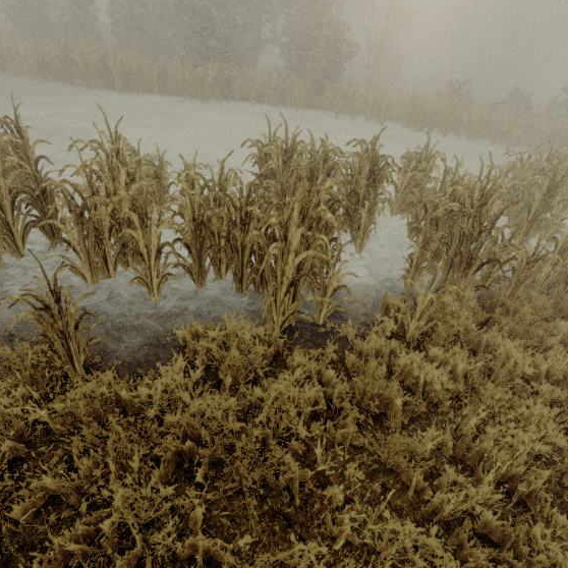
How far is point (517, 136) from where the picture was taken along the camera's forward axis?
1698 cm

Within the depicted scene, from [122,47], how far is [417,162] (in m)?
23.7

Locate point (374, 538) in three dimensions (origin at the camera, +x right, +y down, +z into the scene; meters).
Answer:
(0.71, 2.01, 2.45)

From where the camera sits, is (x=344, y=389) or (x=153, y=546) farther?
(x=344, y=389)

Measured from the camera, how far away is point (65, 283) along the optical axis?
4692 millimetres

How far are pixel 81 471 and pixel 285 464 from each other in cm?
154

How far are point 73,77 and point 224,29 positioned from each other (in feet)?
27.4

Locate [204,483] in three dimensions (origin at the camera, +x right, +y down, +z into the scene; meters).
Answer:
(-0.65, 1.63, 2.60)

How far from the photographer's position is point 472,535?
8.33 feet

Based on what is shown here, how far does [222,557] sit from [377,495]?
135 centimetres

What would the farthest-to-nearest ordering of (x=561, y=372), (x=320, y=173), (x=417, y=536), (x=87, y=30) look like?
(x=87, y=30) > (x=320, y=173) > (x=561, y=372) > (x=417, y=536)

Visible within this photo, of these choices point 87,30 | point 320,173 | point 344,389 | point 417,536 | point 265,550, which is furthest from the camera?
point 87,30

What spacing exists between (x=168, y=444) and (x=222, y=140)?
12.0 m

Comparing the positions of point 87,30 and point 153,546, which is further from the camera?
point 87,30

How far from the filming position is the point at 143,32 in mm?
21557

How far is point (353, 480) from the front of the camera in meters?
2.80

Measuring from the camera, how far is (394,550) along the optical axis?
2114 mm

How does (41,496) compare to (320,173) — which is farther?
(320,173)

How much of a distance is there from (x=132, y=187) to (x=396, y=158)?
12003 millimetres

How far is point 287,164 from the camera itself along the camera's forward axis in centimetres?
619

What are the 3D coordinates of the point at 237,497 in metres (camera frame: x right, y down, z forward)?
(-0.38, 1.75, 2.60)

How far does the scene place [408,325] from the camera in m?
4.27
